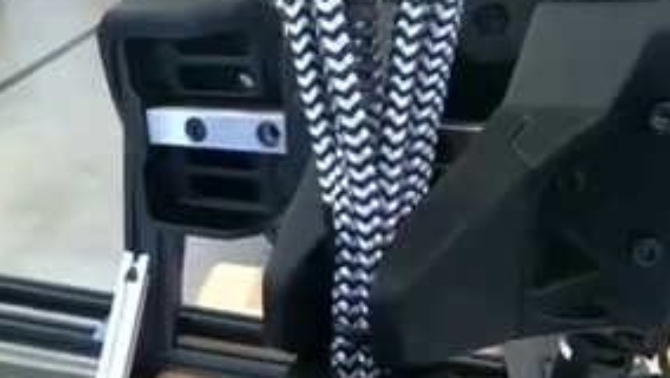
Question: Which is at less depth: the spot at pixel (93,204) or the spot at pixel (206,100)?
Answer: The spot at pixel (206,100).

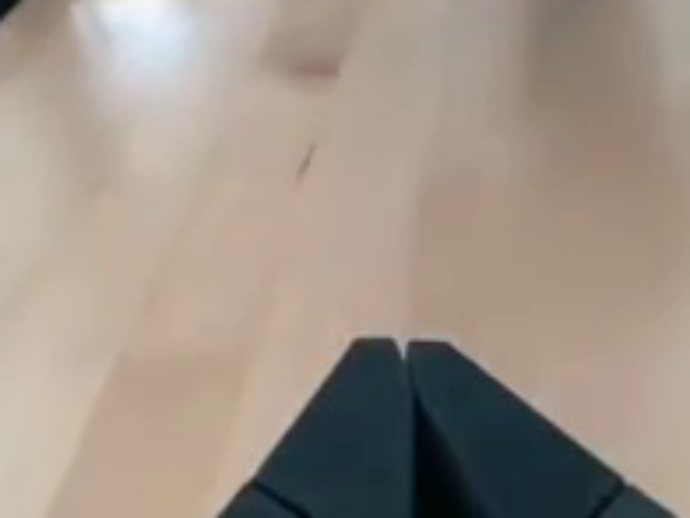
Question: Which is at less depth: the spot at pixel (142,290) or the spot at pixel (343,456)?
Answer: The spot at pixel (343,456).

